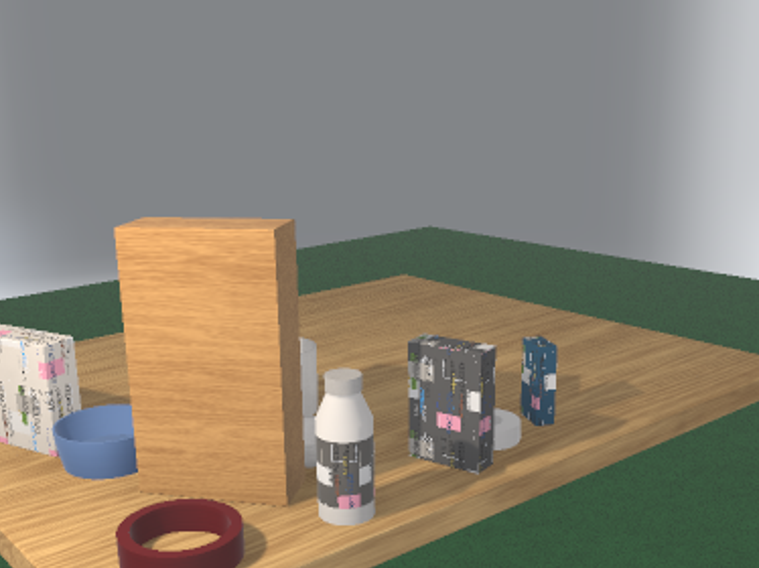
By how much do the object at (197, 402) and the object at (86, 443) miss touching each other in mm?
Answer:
10 millimeters
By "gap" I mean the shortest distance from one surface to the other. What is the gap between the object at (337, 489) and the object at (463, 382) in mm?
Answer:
103 millimeters
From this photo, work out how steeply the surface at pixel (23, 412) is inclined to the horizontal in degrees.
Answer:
90 deg
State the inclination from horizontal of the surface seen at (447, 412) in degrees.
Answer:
90 deg
